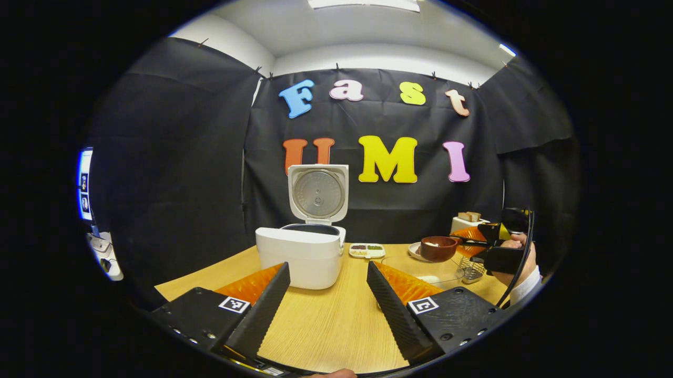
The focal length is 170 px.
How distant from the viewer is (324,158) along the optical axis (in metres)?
0.962

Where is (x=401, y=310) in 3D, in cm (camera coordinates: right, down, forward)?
(3.6, 7.4, 6.5)

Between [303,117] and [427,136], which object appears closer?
[427,136]

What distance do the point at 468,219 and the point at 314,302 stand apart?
28.11 inches

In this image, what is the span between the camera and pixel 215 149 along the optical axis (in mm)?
775

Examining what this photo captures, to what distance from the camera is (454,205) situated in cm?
86.1

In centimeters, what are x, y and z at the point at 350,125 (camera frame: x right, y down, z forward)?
(8.7, -45.4, 94.3)

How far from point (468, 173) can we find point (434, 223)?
0.450 m

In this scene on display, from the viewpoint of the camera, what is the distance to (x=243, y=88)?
868 millimetres

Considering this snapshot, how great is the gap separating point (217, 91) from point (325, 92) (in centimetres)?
75.8

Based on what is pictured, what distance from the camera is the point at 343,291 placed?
374 millimetres

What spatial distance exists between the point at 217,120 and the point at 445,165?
1446 millimetres

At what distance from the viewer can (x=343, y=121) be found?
3.123 feet

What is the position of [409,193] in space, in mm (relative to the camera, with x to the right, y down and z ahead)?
(418, 12, 902)

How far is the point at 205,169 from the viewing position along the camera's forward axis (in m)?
0.724

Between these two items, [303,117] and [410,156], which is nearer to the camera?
[410,156]

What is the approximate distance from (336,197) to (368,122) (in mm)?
638

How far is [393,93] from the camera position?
913 millimetres

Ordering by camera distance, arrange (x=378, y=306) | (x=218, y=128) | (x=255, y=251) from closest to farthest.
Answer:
(x=378, y=306) < (x=255, y=251) < (x=218, y=128)

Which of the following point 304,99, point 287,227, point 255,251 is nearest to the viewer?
point 287,227

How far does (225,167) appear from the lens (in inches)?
33.31

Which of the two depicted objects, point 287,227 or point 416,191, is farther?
point 416,191

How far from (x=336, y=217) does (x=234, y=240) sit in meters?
0.742
